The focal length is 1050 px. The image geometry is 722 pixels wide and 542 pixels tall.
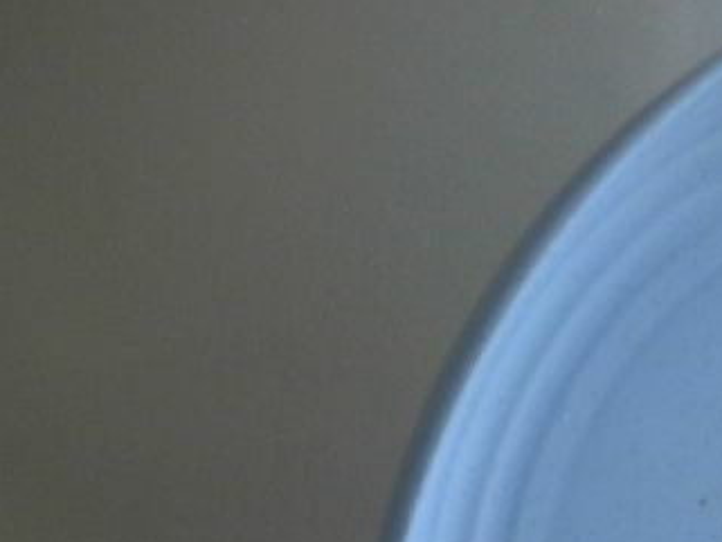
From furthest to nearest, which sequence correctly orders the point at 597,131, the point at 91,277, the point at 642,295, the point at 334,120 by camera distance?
the point at 597,131 → the point at 334,120 → the point at 91,277 → the point at 642,295

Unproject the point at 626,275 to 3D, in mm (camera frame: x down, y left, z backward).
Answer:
(1, -44, -180)

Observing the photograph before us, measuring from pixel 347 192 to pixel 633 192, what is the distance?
6.36 inches

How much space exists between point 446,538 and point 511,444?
0.02m

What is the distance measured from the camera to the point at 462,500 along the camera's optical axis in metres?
0.17

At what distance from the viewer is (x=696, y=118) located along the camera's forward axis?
0.568 ft

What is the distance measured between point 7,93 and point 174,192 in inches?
2.19

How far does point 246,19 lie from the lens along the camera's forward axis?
313 mm

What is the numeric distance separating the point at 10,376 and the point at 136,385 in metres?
0.04

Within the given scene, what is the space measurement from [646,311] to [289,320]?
0.503 feet

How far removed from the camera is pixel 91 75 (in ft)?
0.97

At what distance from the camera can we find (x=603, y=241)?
173 mm

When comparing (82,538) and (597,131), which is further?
(597,131)

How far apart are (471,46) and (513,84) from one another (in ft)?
0.06

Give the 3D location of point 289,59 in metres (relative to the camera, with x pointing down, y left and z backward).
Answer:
(-0.065, 0.022, -0.318)

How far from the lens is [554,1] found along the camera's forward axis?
0.35 m

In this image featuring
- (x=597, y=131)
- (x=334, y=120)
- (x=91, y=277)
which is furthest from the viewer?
(x=597, y=131)

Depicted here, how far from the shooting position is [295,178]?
12.61 inches

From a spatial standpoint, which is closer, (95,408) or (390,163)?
(95,408)

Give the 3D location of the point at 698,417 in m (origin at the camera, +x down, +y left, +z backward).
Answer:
(0.026, -0.060, -0.194)

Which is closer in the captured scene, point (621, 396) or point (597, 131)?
point (621, 396)

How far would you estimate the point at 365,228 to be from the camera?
12.95 inches

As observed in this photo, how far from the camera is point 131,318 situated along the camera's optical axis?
304 mm
